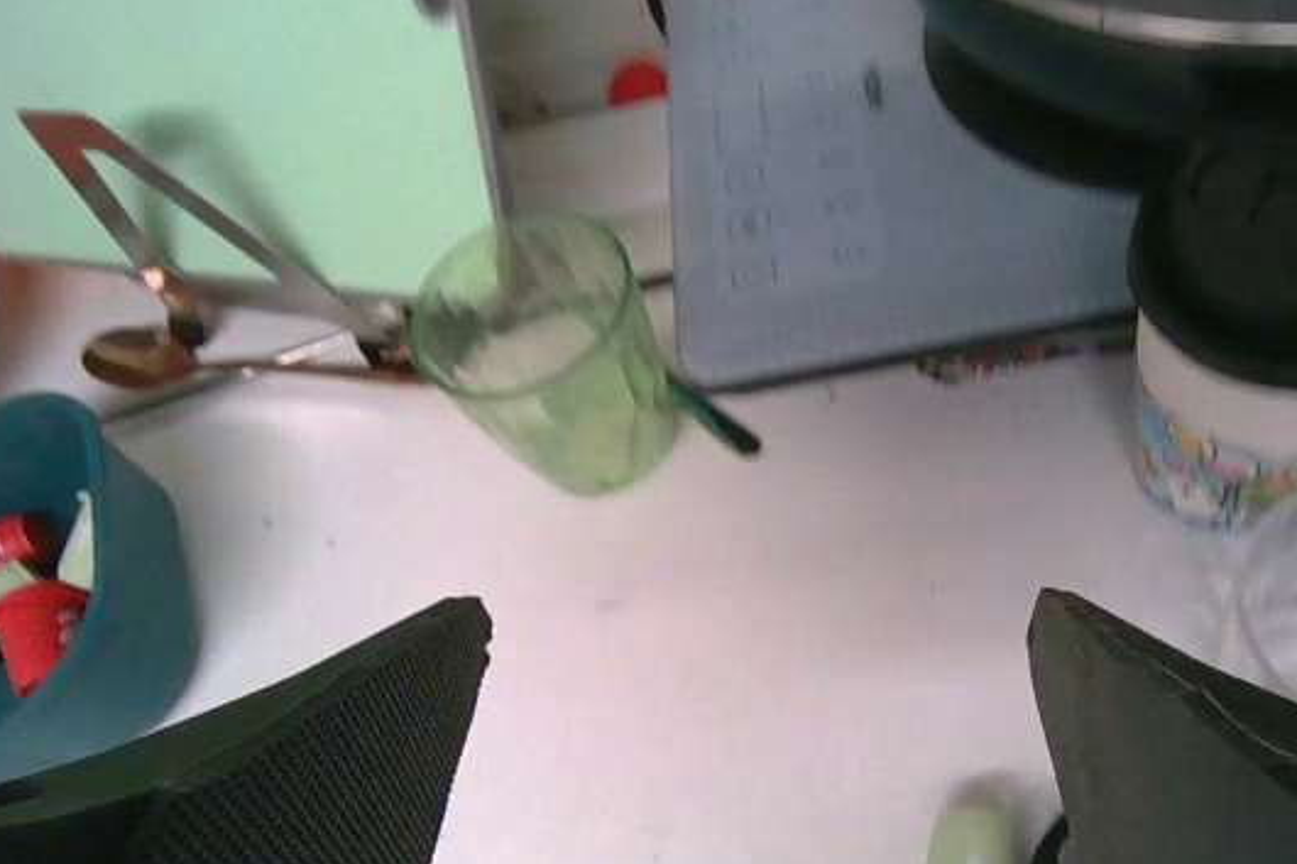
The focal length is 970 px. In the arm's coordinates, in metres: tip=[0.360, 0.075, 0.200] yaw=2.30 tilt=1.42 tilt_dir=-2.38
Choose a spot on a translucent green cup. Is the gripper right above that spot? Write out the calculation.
Translucent green cup: pixel (532, 331)
Where the gripper would land: (884, 857)
Gap right in the picture ≈ -0.114 m
Gap up in the picture ≈ 0.189 m
Picture right, in the arm's axes = (cos(yaw), sin(yaw)) = (cos(2.30), sin(2.30)) = (-0.666, 0.746)
Picture up, in the arm's axes = (-sin(yaw), cos(yaw)) = (-0.746, -0.666)
Move = gap right × picture right + gap up × picture up = -0.114 × (-0.666, 0.746) + 0.189 × (-0.746, -0.666) = (-0.065, -0.211) m
Target = tip + move = (0.360, 0.075) + (-0.065, -0.211) = (0.295, -0.136) m
Distance to move = √((-0.065)² + (-0.211)²) = 0.221 m
Lined up (within 0.02 m)? 0.221 ≥ 0.02, so no
